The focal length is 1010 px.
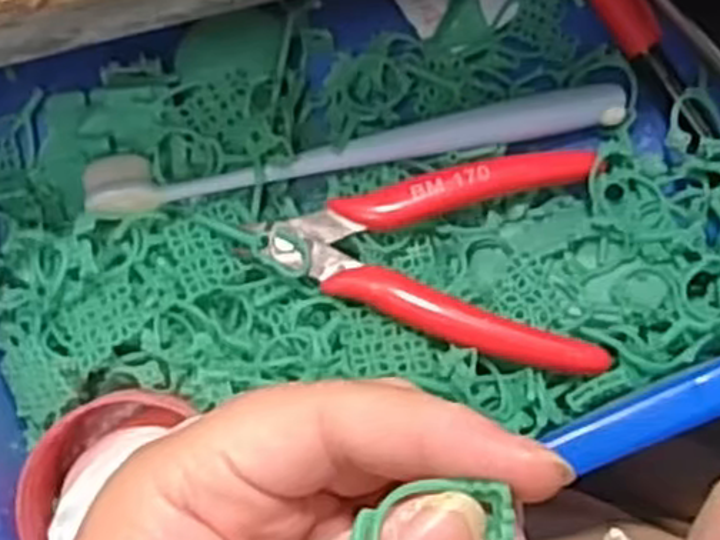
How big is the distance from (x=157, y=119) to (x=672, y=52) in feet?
0.590

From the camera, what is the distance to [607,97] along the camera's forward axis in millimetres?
351

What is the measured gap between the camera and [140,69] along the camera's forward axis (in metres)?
0.346

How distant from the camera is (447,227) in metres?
0.350

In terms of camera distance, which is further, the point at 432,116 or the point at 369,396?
the point at 432,116

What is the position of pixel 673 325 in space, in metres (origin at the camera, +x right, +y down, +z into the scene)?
(0.101, 0.018, 0.330)

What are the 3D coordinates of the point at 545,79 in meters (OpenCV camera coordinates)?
(0.065, -0.067, 0.359)

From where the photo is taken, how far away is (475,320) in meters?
0.325

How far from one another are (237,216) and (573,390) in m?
0.124

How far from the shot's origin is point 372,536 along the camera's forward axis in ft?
0.533

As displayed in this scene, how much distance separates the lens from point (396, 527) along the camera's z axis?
16.8 centimetres

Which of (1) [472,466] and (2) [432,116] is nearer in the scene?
(1) [472,466]

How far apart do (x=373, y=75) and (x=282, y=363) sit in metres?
0.103

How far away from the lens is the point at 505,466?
167 mm

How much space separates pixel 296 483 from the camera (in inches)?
7.10

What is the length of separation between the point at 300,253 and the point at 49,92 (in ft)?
0.349

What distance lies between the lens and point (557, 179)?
34.1cm

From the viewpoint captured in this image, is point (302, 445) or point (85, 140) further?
point (85, 140)

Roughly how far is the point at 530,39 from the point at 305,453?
0.733 ft

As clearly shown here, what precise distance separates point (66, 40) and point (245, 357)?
0.119m

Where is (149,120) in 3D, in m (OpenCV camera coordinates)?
(-0.071, -0.050, 0.339)
